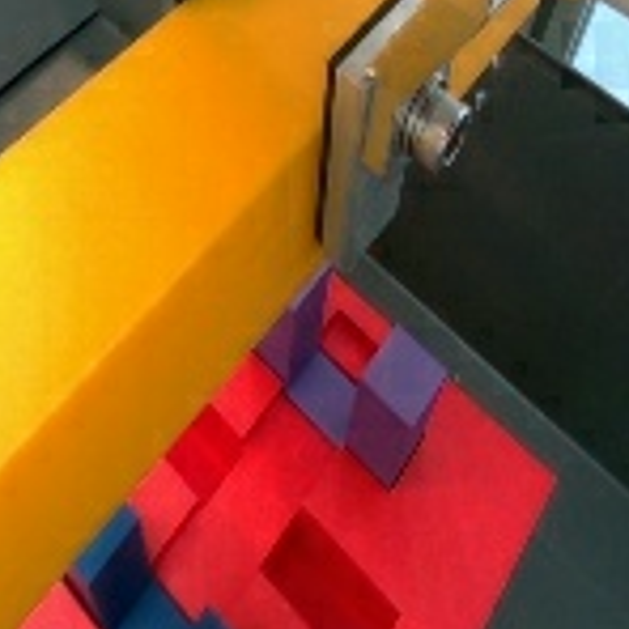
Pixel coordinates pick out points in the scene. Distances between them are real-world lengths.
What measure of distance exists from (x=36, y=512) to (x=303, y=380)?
28.8 cm

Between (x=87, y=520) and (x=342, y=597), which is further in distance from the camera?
(x=342, y=597)

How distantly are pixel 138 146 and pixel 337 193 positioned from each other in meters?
0.037

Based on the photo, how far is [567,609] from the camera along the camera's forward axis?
1.288 feet

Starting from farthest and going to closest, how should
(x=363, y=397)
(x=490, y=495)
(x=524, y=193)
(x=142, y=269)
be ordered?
(x=524, y=193), (x=490, y=495), (x=363, y=397), (x=142, y=269)

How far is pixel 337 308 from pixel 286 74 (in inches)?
10.81

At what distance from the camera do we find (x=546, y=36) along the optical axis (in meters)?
0.422

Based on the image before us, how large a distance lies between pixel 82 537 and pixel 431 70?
0.083 metres

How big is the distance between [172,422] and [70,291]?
3.0 cm

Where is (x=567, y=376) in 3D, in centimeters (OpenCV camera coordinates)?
(15.2, 2.8, 41.9)

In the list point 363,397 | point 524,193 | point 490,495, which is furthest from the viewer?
point 524,193

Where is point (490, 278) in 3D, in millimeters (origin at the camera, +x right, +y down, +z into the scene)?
(108, -17, 423)

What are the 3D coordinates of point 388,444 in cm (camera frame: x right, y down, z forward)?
(3.5, 4.7, 32.6)

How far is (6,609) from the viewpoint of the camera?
0.332ft

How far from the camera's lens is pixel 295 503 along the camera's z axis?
35.4 cm

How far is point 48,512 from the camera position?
0.099m

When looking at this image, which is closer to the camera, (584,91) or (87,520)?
(87,520)

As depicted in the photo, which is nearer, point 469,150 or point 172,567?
point 172,567

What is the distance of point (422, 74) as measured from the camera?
0.109 meters

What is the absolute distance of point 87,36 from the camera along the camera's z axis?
543 mm

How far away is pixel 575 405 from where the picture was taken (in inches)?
16.74

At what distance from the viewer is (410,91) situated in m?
0.108

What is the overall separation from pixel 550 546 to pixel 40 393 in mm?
375
